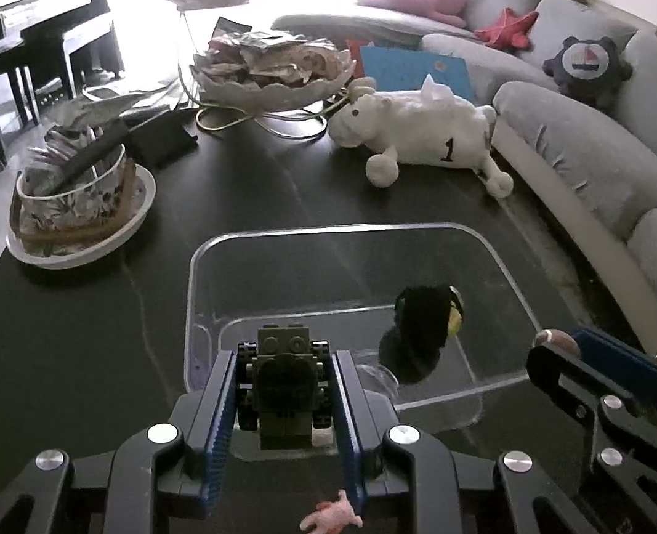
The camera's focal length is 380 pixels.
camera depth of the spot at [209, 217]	43 cm.
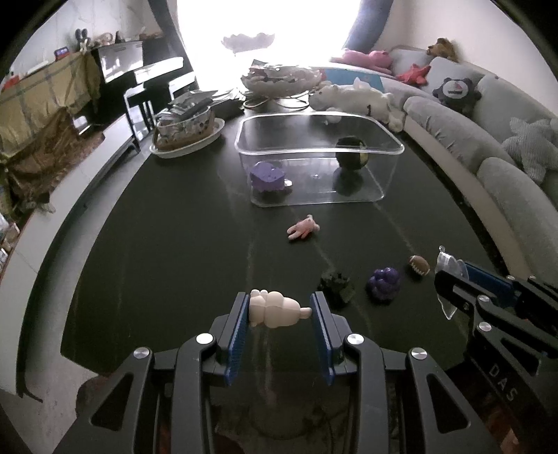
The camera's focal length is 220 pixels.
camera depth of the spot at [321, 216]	30 cm.
